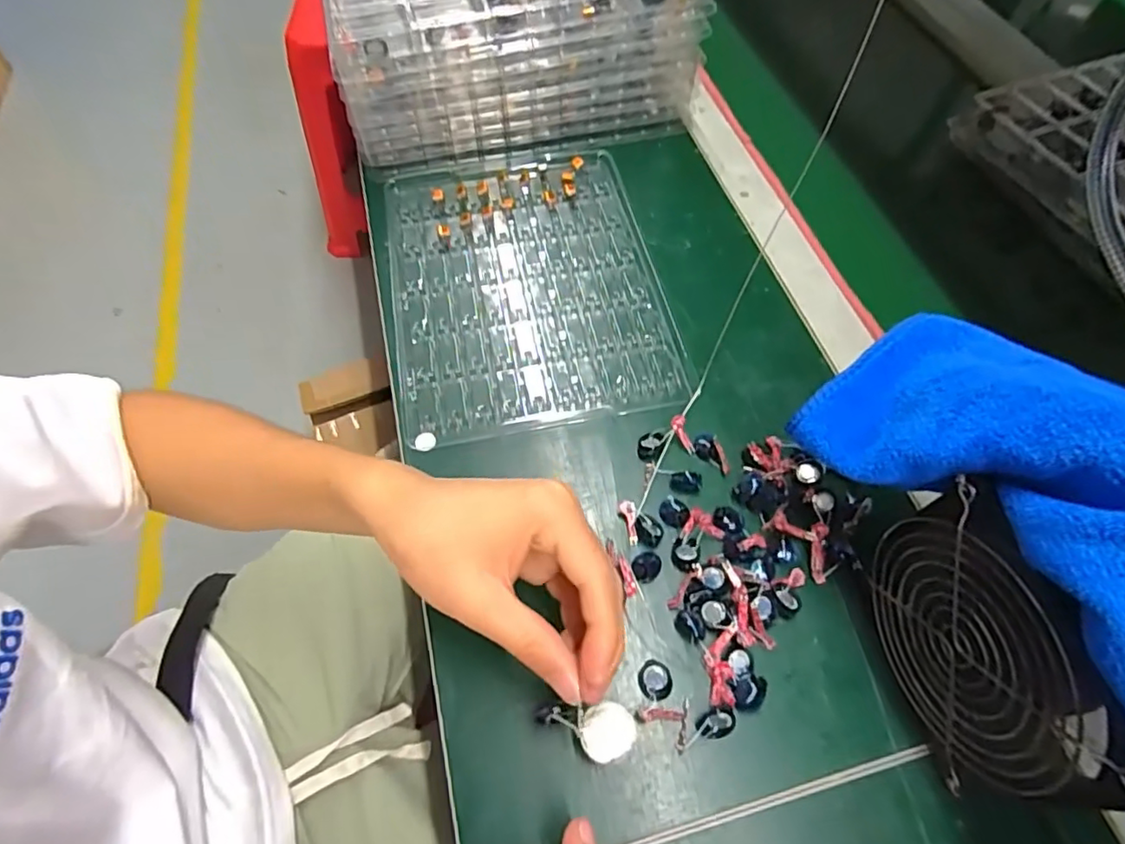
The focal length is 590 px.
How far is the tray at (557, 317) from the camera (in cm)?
44.8
